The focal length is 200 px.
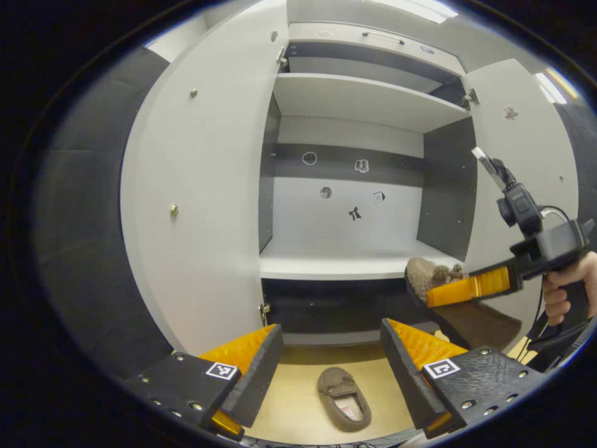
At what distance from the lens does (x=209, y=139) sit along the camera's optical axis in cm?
14.9

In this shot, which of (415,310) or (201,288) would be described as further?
(415,310)

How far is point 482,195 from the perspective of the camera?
0.986 ft

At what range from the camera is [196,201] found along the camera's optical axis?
14.5 centimetres

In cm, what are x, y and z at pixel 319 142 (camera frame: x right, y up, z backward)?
(6.1, 29.7, -58.3)

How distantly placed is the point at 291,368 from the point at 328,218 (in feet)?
1.706

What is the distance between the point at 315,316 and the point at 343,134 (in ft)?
2.061

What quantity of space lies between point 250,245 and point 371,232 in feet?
1.518

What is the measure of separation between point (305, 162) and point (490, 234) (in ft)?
1.828

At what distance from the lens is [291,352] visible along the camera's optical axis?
44.5cm

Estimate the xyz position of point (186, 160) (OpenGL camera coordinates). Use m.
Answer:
(-0.084, 0.052, -0.122)

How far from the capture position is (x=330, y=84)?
0.355 metres

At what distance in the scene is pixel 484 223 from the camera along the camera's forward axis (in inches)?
11.55

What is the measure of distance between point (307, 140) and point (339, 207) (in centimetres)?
26.8

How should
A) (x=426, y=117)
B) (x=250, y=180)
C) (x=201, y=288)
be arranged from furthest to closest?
(x=426, y=117) → (x=250, y=180) → (x=201, y=288)

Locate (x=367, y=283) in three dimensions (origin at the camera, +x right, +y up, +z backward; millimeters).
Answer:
(219, -221, -592)

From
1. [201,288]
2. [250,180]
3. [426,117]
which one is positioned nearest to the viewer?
[201,288]

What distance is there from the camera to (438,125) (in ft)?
1.453

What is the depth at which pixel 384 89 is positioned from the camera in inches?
13.19

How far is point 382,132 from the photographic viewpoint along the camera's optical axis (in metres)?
0.574

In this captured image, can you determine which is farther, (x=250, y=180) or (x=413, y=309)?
(x=413, y=309)

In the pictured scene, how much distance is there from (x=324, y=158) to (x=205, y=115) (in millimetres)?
510

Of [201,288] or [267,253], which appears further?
[267,253]
